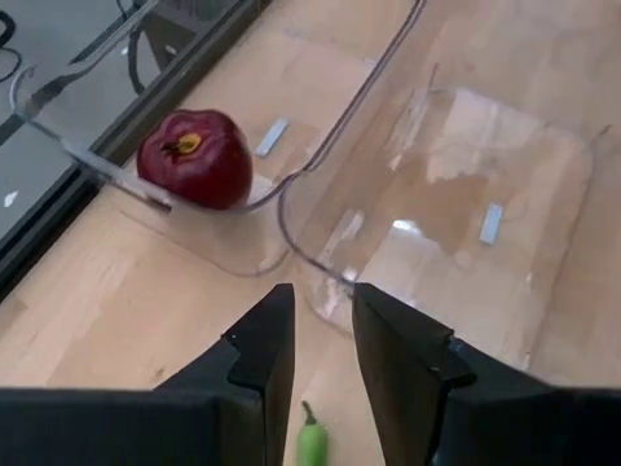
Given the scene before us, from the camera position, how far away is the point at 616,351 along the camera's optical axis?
0.27 metres

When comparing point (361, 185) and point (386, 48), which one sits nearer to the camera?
point (361, 185)

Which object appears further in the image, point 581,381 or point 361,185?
point 361,185

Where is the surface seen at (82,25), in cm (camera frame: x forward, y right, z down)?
(167.1, -94.4, -85.9)

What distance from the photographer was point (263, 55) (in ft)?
1.26

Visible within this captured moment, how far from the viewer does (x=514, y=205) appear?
31.7cm

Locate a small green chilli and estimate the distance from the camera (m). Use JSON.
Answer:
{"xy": [311, 442], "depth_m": 0.235}

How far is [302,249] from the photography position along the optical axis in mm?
299

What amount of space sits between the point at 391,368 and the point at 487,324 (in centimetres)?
22.1

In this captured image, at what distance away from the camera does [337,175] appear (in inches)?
12.85

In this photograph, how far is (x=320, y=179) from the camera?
12.79 inches

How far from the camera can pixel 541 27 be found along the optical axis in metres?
0.41

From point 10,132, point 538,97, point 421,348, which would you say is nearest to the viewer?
point 421,348

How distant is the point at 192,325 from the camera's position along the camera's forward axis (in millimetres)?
273

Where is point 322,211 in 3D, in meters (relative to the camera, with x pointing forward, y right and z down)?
(0.312, 0.009, -0.016)

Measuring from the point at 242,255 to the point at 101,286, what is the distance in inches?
3.97

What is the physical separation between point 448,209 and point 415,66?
147 millimetres

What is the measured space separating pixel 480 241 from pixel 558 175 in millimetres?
89
